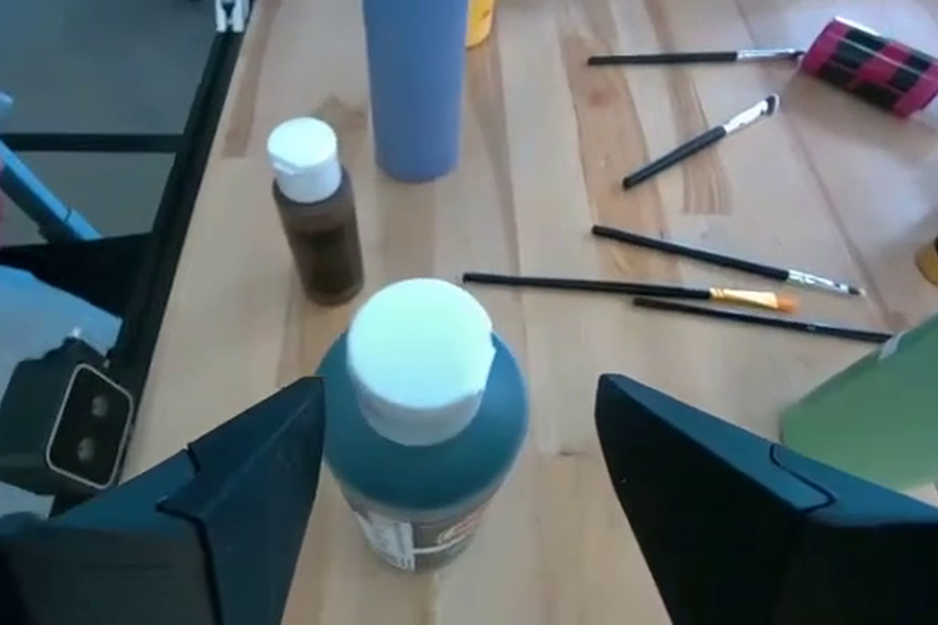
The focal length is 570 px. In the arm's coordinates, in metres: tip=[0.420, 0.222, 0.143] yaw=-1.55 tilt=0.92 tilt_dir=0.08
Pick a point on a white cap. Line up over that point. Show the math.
White cap: pixel (419, 419)
Where the gripper would land: (476, 403)
Gap right in the image ≈ -0.011 m
Gap up in the image ≈ -0.005 m
Image right, in the arm's axes = (cos(yaw), sin(yaw)) = (cos(-1.55), sin(-1.55)) = (0.021, -1.000)
Image up, in the arm's axes = (-sin(yaw), cos(yaw)) = (1.000, 0.021)
Move = gap right × image right + gap up × image up = -0.011 × (0.021, -1.000) + (-0.005) × (1.000, 0.021) = (-0.005, 0.011) m
Target = tip + move = (0.420, 0.222) + (-0.005, 0.011) = (0.415, 0.233) m
Distance to move = √((-0.005)² + 0.011²) = 0.012 m
Lined up to begin with (within 0.02 m)? 0.012 < 0.02, so yes
